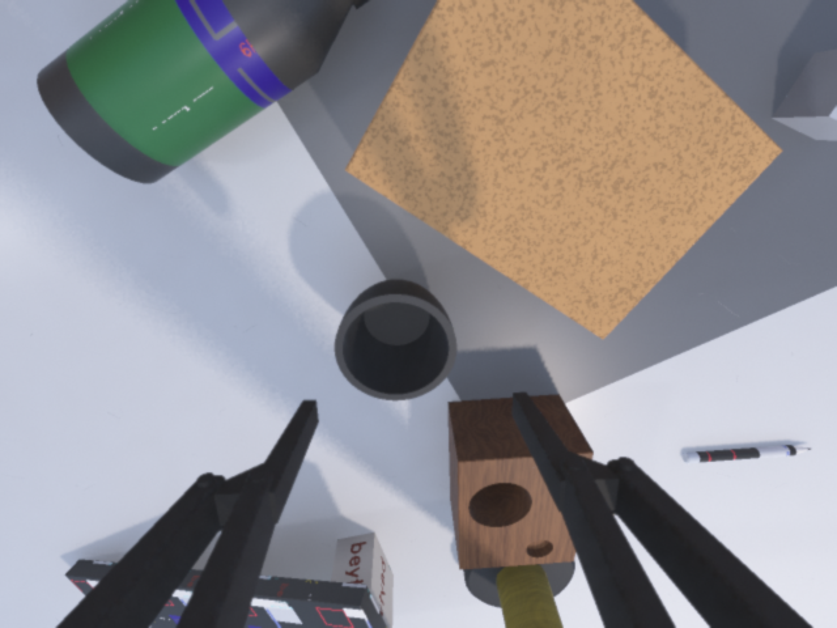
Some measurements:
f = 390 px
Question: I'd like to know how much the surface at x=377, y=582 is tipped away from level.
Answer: 89°.

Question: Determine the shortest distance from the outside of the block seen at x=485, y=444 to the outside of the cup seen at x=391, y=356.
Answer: 4.4 centimetres.

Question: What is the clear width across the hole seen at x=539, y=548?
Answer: 1.7 centimetres.

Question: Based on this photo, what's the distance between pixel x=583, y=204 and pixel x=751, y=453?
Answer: 26.6 centimetres.

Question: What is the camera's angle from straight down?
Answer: 25°.

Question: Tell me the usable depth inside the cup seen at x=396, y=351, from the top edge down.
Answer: 3.9 centimetres.

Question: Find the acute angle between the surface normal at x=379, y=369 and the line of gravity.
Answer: 81°.

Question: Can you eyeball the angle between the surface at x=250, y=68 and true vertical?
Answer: 50°.

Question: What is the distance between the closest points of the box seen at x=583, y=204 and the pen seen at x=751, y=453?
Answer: 17.1 centimetres.

